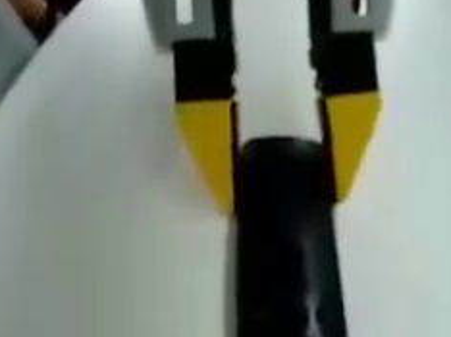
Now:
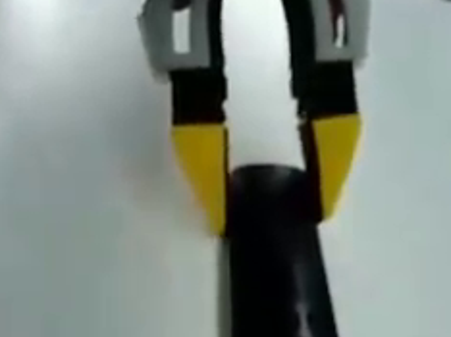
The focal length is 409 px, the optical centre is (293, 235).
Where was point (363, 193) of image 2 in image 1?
out of view
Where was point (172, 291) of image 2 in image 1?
out of view
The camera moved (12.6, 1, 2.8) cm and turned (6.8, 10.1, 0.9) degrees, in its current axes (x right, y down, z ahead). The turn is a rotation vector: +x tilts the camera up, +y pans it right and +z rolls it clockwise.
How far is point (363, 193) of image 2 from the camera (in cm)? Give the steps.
Match in image 1: out of view, so can't triangulate
Depth ≈ 22.2 cm
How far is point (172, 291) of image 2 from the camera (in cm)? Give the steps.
Match in image 1: out of view, so can't triangulate
Depth ≈ 16.0 cm
